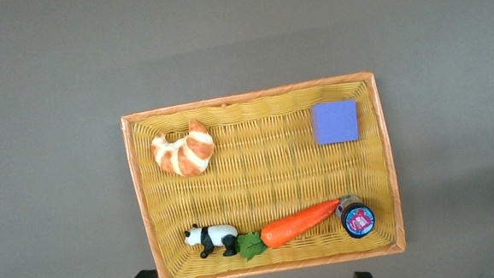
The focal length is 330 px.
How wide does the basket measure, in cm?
27.4 centimeters

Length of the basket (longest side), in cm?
39.2 centimeters

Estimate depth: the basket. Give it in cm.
56.5 centimeters

